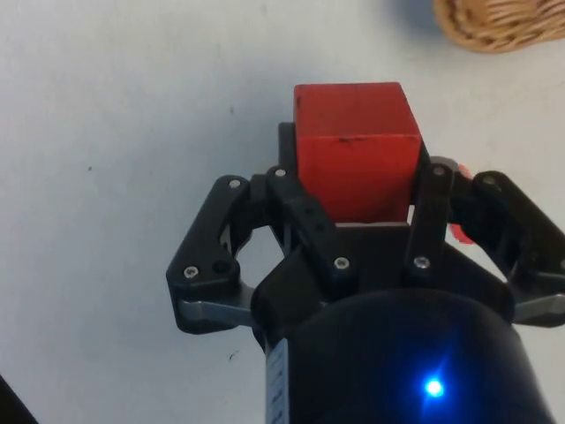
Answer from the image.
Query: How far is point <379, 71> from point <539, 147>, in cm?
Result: approx. 14cm
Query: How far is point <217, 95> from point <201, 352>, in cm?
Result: approx. 26cm
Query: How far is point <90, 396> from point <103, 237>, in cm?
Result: approx. 21cm
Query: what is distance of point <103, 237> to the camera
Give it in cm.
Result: approx. 43cm
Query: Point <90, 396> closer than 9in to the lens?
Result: no
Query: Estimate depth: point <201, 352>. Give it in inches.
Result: approx. 20in
